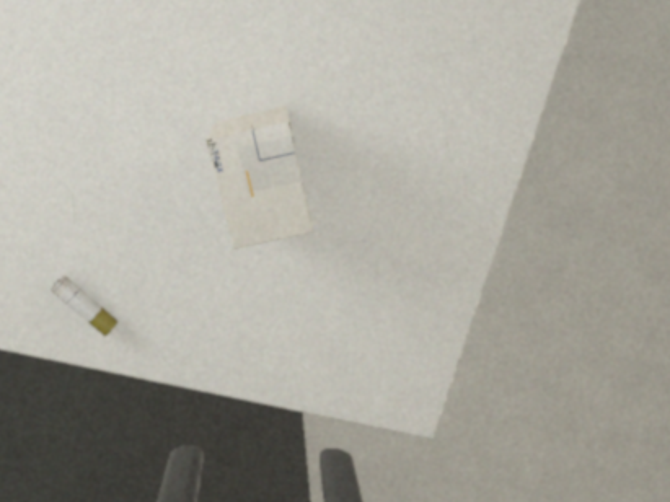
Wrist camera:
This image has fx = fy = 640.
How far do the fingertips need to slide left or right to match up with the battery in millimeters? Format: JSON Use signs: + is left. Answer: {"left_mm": 125}
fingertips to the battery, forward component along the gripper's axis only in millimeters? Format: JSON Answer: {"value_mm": 300}
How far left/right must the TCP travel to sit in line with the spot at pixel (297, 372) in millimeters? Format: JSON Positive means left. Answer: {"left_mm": -23}
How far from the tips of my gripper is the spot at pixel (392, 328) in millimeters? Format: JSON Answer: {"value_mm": 353}
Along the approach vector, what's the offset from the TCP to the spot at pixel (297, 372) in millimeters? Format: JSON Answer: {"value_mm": 312}
